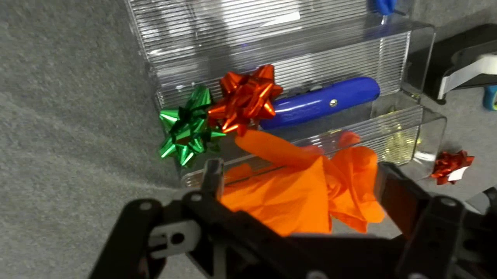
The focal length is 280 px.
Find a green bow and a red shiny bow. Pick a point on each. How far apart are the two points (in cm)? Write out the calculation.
Green bow: pixel (190, 126), depth ≈ 21.2 cm
Red shiny bow: pixel (246, 98), depth ≈ 21.7 cm
Difference in the image plane ≈ 4.7 cm
Depth difference = 21.7 - 21.2 = 0.5 cm
Distance = √(difference in the image plane² + depth difference²) = √(4.7² + 0.5²) = 4.7 cm
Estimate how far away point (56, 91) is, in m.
0.24
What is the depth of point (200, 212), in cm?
10.6
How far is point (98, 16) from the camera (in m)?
0.23
